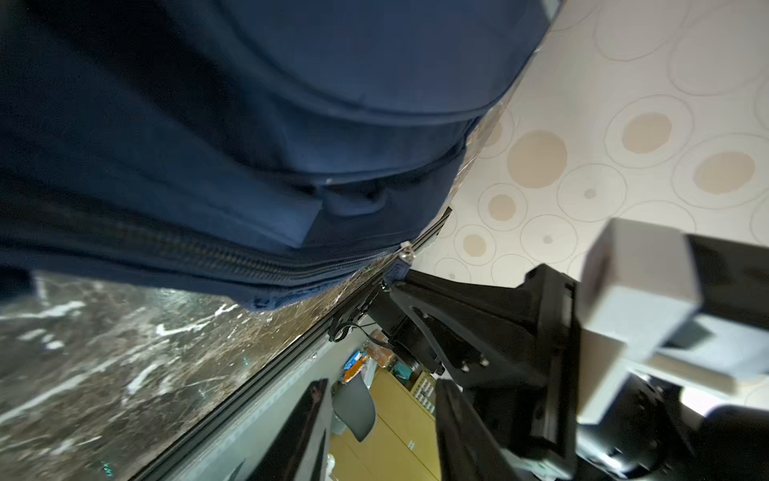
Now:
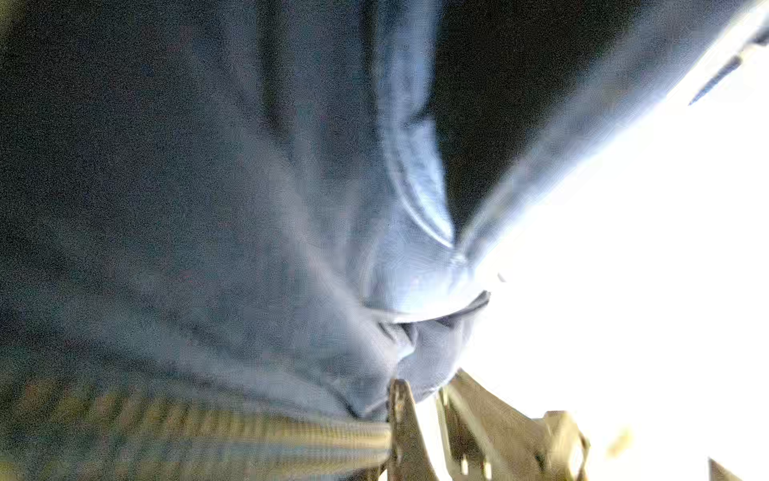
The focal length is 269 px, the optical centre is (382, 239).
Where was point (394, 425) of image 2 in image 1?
moved
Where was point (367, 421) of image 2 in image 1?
moved
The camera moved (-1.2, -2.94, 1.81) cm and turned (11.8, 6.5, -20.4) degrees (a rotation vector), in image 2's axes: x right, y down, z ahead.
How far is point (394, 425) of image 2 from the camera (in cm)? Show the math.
Match in image 1: it moved, so can't triangulate
Depth by eye ≈ 7.1 cm
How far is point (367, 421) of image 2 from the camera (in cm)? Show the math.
Match in image 1: it moved, so can't triangulate
Depth by eye ≈ 7.2 cm
